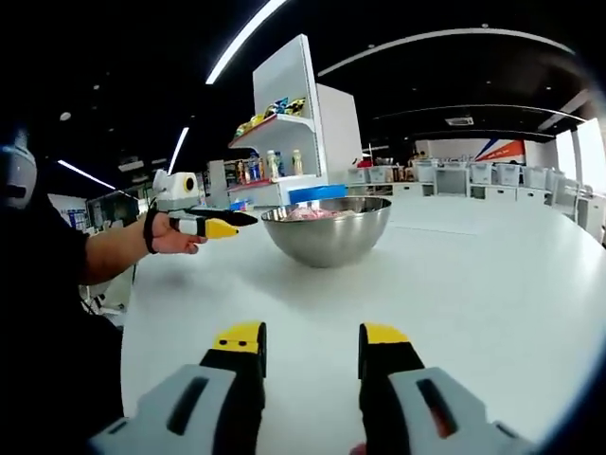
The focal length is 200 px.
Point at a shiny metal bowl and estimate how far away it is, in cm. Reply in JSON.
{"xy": [327, 242], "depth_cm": 23.0}
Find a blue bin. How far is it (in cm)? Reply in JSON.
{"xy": [327, 191], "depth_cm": 103.5}
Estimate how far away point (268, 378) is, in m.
0.117
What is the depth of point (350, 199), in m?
0.380
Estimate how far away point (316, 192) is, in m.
0.981
